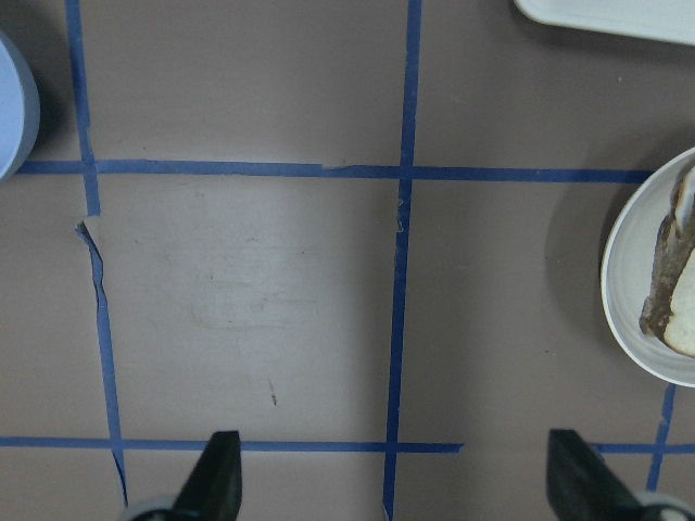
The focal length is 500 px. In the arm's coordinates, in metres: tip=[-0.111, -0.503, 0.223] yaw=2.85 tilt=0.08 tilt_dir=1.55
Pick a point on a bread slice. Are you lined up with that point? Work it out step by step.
Bread slice: at (667, 319)
Going straight down, the gripper lands at: (360, 275)
Gap right in the picture ≈ 0.243 m
Gap up in the picture ≈ -0.040 m
Picture right, in the arm's axes = (cos(yaw), sin(yaw)) = (cos(2.85), sin(2.85)) = (-0.958, 0.287)
Picture up, in the arm's axes = (-sin(yaw), cos(yaw)) = (-0.287, -0.958)
Move = gap right × picture right + gap up × picture up = 0.243 × (-0.958, 0.287) + (-0.040) × (-0.287, -0.958) = (-0.221, 0.108) m
Target = tip + move = (-0.111, -0.503) + (-0.221, 0.108) = (-0.332, -0.395) m
Distance to move = √((-0.221)² + 0.108²) = 0.246 m
Lined up (within 0.02 m)? 0.246 ≥ 0.02, so no
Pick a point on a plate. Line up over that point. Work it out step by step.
Plate: at (628, 255)
Going straight down, the gripper lands at: (360, 275)
Gap right in the picture ≈ 0.212 m
Gap up in the picture ≈ 0.011 m
Picture right, in the arm's axes = (cos(yaw), sin(yaw)) = (cos(2.85), sin(2.85)) = (-0.958, 0.287)
Picture up, in the arm's axes = (-sin(yaw), cos(yaw)) = (-0.287, -0.958)
Move = gap right × picture right + gap up × picture up = 0.212 × (-0.958, 0.287) + 0.011 × (-0.287, -0.958) = (-0.206, 0.050) m
Target = tip + move = (-0.111, -0.503) + (-0.206, 0.050) = (-0.317, -0.453) m
Distance to move = √((-0.206)² + 0.050²) = 0.212 m
Lined up already (within 0.02 m)? 0.212 ≥ 0.02, so no
